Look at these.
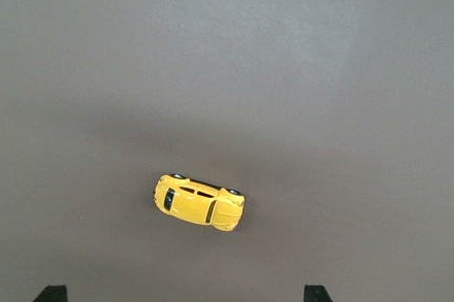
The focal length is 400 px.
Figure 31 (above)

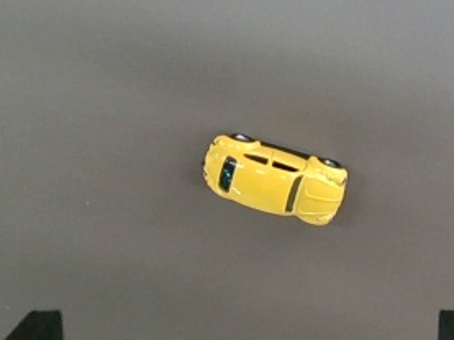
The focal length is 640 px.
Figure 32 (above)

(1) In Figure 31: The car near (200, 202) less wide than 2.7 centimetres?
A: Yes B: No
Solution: B
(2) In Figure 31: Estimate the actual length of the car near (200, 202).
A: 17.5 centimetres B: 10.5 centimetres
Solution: B
